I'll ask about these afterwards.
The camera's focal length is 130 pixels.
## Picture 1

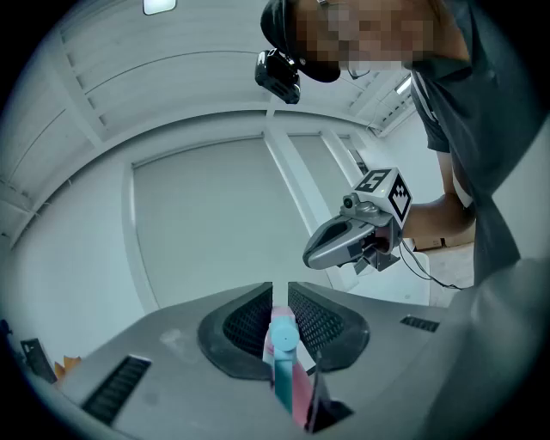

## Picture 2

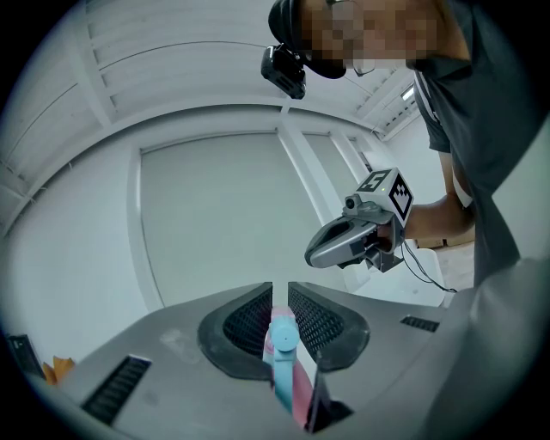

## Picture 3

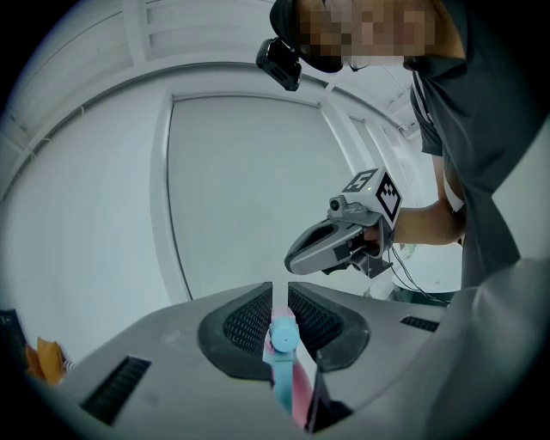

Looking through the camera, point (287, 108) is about 1043 millimeters away.
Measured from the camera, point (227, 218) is 722 millimeters away.
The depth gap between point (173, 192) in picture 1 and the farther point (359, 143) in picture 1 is 1076 millimeters.
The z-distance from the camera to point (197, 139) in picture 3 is 727 millimeters.
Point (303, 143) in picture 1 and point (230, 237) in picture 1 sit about 1550 millimeters from each other.
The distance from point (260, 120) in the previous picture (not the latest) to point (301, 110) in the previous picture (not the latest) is 726 millimeters.
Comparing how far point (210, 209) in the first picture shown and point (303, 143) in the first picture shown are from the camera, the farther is point (303, 143) in the first picture shown.
